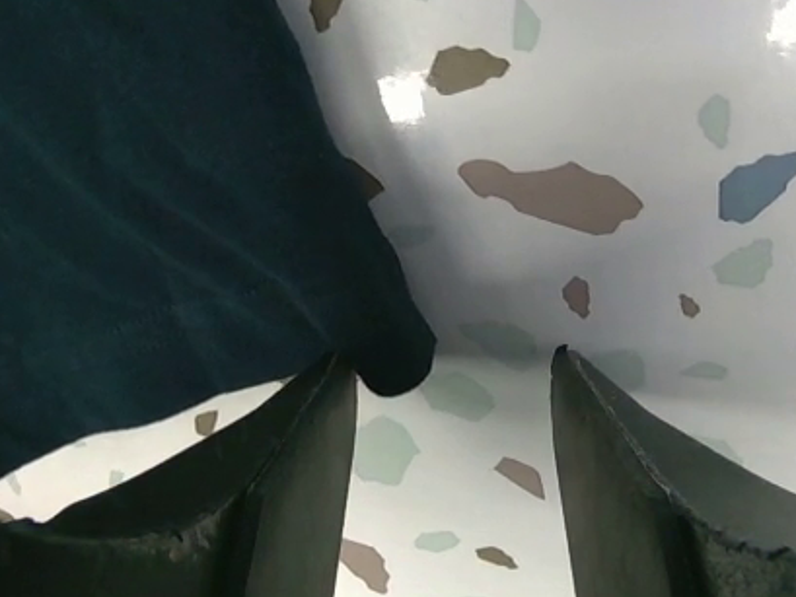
Straight-line range from the fingertips to the navy cloth @ (96, 216): 74 mm.
